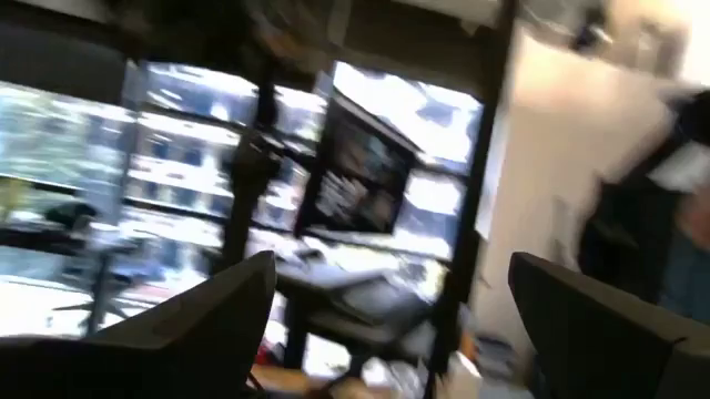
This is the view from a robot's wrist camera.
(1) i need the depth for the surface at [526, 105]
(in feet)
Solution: roughly 10.3 feet
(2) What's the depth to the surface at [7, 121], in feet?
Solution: roughly 9.0 feet
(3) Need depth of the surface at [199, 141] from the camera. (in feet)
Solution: roughly 10.0 feet
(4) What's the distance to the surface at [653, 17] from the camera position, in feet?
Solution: roughly 8.7 feet
